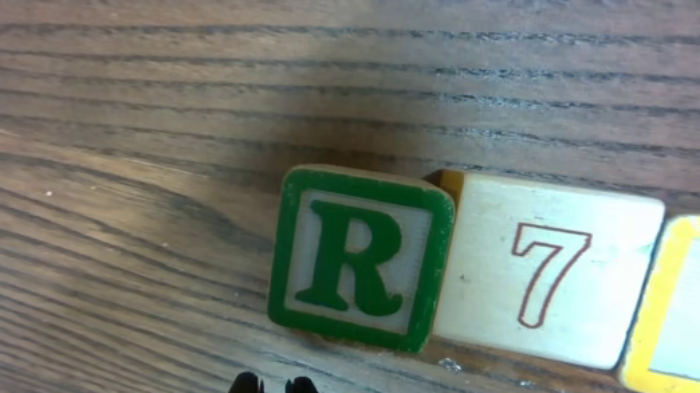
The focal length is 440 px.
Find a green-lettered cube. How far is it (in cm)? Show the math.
Position in the image: (365, 221)
Edge pixels: (276, 242), (443, 270)
Span in pixels = sqrt((443 - 276)^2 + (270 - 242)^2) = 169 px
Real span ≈ 3.0 cm
Depth = focal length * real span / span in pixels = 440 * 3.0 / 169 = 7.8 cm
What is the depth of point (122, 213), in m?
0.119
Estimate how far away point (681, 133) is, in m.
0.089
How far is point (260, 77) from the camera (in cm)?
10.5
